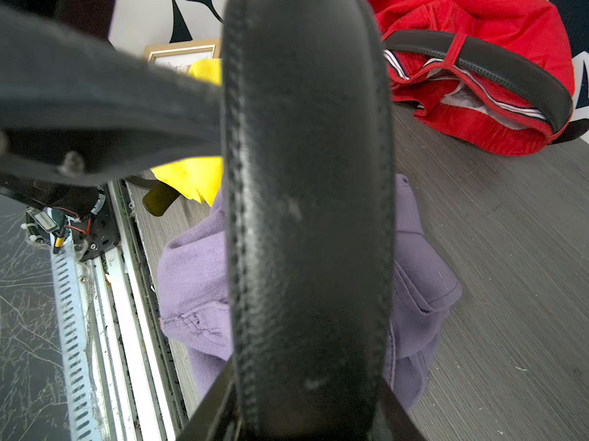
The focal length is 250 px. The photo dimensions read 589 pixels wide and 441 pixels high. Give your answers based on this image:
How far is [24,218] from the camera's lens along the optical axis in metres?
0.473

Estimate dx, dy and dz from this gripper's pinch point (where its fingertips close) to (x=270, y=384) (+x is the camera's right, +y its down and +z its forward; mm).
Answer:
(-8, -20, -44)

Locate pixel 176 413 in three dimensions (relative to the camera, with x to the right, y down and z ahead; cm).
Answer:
(-15.4, 23.7, 32.9)

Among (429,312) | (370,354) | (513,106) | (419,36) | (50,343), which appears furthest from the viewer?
(50,343)

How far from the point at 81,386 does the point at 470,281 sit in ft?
1.818

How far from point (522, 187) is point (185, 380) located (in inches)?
21.80

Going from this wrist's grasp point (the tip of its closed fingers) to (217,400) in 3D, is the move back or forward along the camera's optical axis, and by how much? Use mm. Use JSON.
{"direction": "back", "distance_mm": 35}

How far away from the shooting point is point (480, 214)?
0.359 metres

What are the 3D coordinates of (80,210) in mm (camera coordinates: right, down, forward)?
(-356, -16, 422)

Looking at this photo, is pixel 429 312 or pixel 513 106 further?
pixel 513 106

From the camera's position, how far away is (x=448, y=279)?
0.275m

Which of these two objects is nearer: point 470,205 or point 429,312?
point 429,312

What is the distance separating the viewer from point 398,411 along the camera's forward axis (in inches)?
2.54

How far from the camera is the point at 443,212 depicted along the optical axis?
36.8cm

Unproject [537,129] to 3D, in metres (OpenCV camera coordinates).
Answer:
(0.298, -0.104, 0.295)

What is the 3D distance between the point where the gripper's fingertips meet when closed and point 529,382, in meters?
0.350

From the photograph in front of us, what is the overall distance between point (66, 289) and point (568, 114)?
28.76 inches

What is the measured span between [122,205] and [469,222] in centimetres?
58.7

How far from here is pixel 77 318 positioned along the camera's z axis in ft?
1.280

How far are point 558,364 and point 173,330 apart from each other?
435mm

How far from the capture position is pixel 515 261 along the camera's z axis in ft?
1.077

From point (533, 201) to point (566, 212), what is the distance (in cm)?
4.2

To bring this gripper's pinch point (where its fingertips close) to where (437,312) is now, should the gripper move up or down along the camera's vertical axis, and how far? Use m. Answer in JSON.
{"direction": "down", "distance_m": 0.043}

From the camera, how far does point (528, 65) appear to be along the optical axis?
0.276 meters

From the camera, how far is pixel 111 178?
82 millimetres

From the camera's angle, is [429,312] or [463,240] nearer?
[429,312]

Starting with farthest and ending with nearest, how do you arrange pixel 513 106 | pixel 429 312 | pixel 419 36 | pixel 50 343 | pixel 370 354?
pixel 50 343, pixel 419 36, pixel 513 106, pixel 429 312, pixel 370 354
